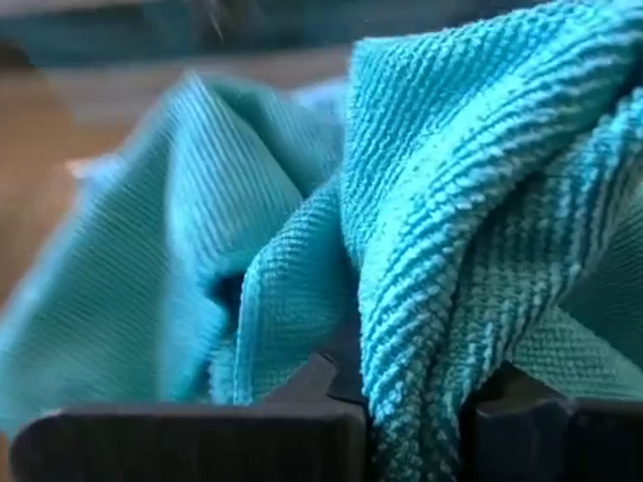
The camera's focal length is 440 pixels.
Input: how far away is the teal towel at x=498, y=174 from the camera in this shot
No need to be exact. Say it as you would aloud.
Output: six centimetres
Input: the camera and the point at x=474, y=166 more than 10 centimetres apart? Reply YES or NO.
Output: NO
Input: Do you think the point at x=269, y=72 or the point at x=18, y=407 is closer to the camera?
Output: the point at x=18, y=407
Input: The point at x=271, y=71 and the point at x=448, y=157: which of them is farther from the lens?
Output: the point at x=271, y=71
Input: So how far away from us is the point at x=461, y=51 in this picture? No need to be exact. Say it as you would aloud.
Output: eight centimetres
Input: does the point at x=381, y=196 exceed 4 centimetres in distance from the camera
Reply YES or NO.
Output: YES
